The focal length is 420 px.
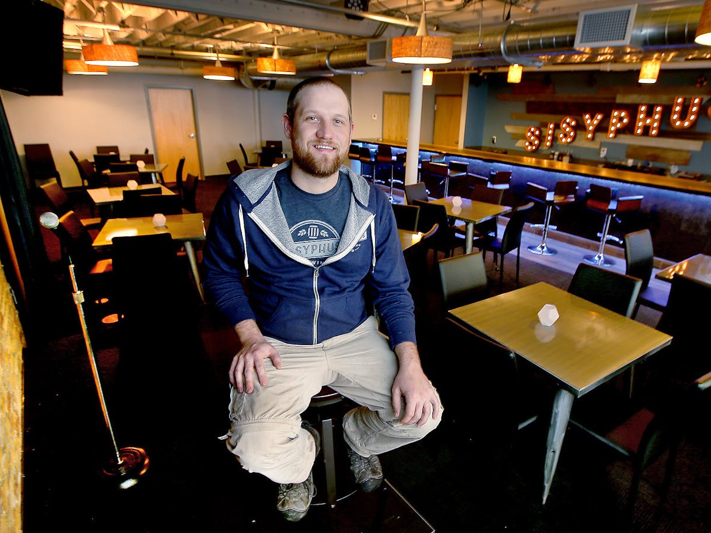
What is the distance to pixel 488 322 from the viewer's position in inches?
82.3

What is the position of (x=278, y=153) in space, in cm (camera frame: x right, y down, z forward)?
(-181, -272, 1020)

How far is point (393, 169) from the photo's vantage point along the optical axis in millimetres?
8804

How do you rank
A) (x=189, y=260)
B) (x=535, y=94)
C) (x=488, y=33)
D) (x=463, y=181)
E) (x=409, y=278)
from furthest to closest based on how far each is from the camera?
(x=535, y=94) > (x=463, y=181) > (x=488, y=33) > (x=189, y=260) > (x=409, y=278)

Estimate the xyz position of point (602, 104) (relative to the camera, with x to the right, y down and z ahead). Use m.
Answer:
(4.91, -3.21, 8.09)

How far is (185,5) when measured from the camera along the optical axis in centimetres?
453

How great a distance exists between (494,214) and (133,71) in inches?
345

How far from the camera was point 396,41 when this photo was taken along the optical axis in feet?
12.0

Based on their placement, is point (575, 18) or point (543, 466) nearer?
point (543, 466)

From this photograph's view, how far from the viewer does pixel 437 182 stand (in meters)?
6.48

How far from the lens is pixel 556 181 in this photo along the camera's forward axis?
585 cm

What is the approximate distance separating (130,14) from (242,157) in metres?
5.87

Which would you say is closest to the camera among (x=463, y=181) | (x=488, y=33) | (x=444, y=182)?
(x=488, y=33)

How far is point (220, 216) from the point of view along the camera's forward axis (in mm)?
1539

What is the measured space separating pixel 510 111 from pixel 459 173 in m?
4.20

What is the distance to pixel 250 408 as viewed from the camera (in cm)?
133

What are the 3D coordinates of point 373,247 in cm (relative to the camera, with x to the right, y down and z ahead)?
(7, -7, 160)

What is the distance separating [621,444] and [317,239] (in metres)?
1.51

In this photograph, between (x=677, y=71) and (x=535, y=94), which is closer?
(x=677, y=71)

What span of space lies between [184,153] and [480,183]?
7.80 metres

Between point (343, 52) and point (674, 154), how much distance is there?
20.2 ft

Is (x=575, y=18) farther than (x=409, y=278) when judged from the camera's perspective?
Yes

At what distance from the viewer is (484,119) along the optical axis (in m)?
10.5
